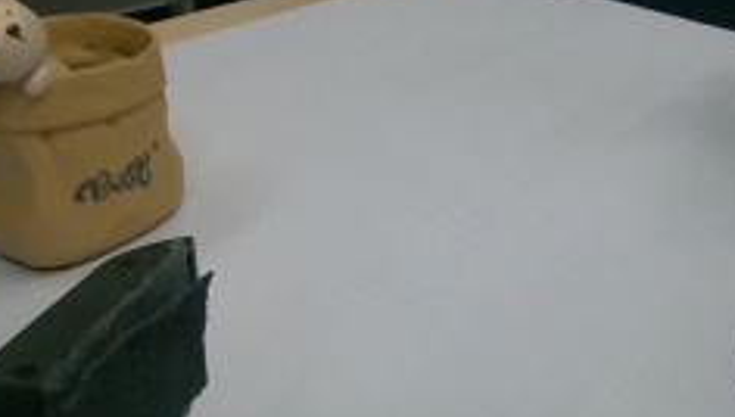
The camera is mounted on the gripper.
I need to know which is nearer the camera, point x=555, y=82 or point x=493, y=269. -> Point x=493, y=269.
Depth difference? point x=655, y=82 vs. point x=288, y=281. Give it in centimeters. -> 18.3 centimeters.
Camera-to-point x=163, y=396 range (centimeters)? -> 8.6 centimeters.
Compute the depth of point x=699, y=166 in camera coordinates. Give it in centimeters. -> 36.5 centimeters.
